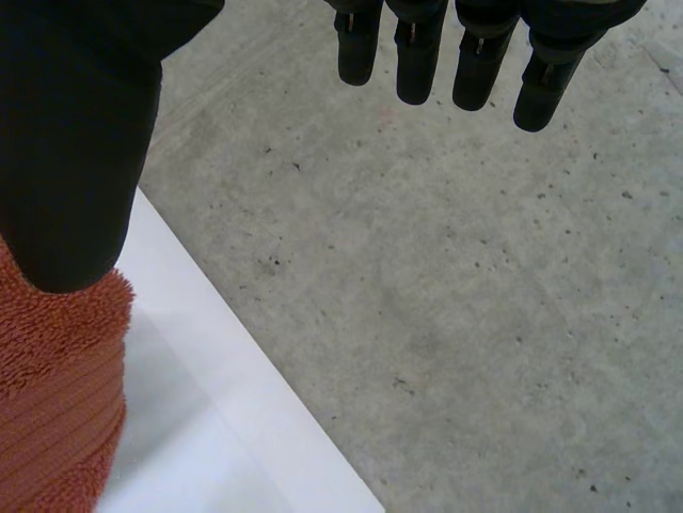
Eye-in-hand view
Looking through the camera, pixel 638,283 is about 18.9 inches away.
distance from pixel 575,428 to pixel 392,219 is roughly 12.8 inches
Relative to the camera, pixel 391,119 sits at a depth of 19.5 inches.
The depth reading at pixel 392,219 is 19.5 inches.
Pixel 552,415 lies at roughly 19.2 inches from the camera.
